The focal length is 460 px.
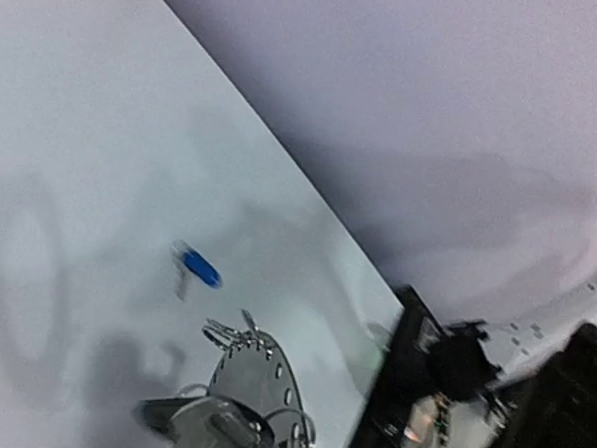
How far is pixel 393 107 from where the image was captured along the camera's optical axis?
671mm

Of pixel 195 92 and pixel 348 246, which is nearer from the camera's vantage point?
pixel 195 92

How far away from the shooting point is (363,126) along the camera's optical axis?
700 mm

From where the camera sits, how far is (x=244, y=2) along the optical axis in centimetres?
68.6

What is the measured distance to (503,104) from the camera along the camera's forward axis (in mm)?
606

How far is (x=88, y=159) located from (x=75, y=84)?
105mm

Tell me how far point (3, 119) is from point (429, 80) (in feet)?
1.804

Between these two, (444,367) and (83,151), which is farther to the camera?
(444,367)

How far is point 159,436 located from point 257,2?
633 mm

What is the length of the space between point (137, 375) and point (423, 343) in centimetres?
49.0

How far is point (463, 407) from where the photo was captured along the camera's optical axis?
72.0 centimetres

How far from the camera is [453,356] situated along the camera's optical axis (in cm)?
51.9

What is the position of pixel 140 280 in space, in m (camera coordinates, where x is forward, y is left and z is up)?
(0.398, 0.144, -0.050)

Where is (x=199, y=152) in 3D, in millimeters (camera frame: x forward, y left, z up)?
(549, 121, 88)

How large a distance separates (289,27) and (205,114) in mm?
209

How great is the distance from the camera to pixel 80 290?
1.142ft

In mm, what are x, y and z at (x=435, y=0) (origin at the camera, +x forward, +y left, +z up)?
(584, -193, 320)

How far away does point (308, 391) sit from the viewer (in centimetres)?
47.9

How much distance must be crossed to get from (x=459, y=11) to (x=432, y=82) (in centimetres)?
11.4

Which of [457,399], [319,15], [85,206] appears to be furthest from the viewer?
[319,15]

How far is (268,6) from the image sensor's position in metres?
0.675

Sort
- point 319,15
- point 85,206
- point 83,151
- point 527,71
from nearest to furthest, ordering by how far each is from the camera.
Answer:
point 85,206
point 83,151
point 527,71
point 319,15

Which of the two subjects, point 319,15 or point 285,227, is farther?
point 319,15
